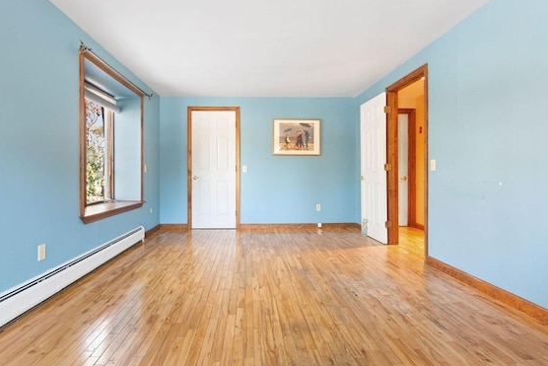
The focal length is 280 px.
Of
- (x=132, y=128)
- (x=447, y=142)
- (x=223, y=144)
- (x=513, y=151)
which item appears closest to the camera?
(x=513, y=151)

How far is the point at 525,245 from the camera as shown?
204 cm

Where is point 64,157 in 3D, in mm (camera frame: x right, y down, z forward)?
(-1788, -218, 2265)

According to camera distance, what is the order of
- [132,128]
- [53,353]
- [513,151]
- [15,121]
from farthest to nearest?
[132,128]
[513,151]
[15,121]
[53,353]

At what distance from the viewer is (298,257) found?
3.20 m

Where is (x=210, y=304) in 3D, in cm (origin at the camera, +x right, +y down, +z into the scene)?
(-47, 89, 201)

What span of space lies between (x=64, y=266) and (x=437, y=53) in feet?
13.0

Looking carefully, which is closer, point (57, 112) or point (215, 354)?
point (215, 354)

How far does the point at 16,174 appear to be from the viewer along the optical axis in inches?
70.2

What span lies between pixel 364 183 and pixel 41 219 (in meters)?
4.07

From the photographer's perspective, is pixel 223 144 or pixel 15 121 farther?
pixel 223 144

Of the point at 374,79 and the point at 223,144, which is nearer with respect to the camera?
the point at 374,79

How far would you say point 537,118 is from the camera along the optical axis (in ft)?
6.39

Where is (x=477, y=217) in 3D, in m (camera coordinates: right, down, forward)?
(1.71, 0.29, 2.44)

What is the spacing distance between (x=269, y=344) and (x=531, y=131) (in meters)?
2.21

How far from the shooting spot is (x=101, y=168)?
3742 mm

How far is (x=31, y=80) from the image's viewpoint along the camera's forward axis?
1.91 m

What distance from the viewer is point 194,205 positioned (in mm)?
4823

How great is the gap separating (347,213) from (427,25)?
3.12 meters

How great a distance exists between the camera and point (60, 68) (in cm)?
222

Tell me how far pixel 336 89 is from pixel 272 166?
163cm

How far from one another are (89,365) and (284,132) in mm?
4114

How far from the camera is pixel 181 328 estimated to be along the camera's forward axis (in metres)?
1.68
